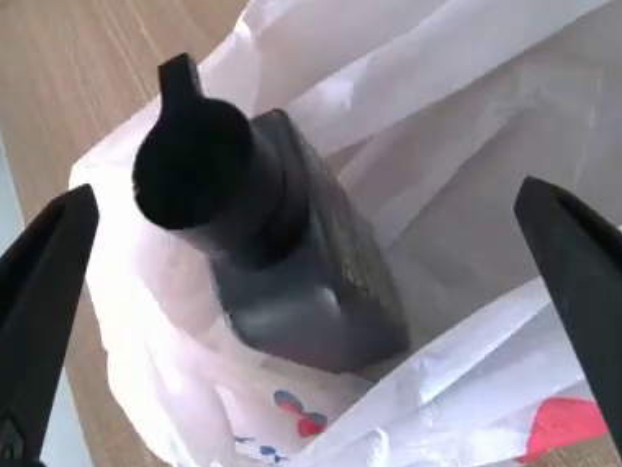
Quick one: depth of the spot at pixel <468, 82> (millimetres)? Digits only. 226
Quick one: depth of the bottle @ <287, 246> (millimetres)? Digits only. 130
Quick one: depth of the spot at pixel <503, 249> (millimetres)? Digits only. 208
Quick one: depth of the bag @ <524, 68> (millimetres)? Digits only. 226
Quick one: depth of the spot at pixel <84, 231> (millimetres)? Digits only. 112
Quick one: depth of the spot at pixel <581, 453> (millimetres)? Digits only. 183
